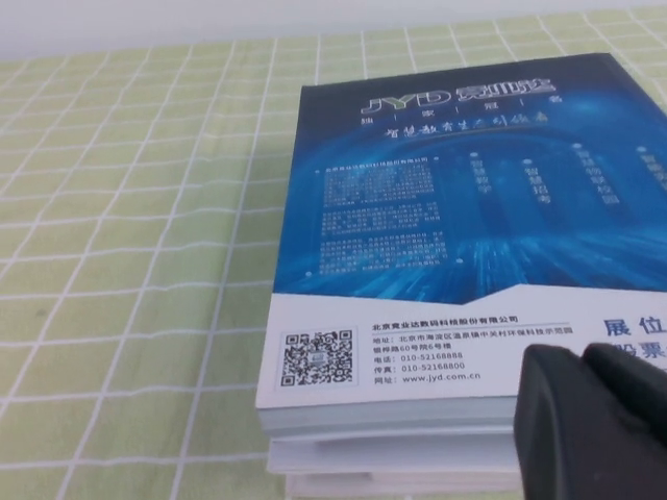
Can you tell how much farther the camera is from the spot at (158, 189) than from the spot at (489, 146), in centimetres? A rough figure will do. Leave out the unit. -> 13
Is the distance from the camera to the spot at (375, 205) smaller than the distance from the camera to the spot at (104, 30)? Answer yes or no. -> yes
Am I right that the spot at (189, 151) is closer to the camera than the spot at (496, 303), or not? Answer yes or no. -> no
